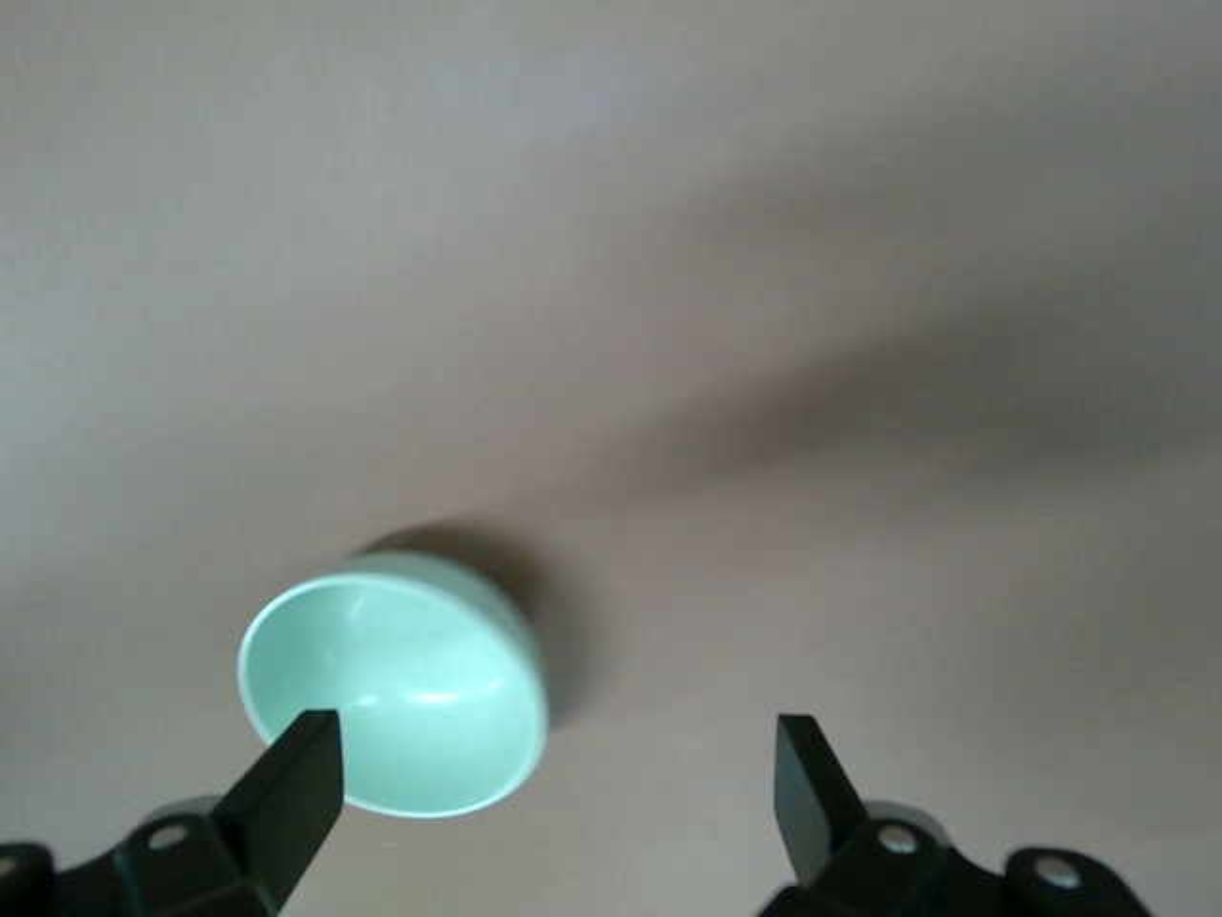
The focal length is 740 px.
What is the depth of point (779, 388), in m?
0.295
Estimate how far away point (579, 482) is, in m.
0.321
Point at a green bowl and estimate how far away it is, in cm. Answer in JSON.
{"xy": [401, 640], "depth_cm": 34.3}
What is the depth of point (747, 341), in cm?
28.8
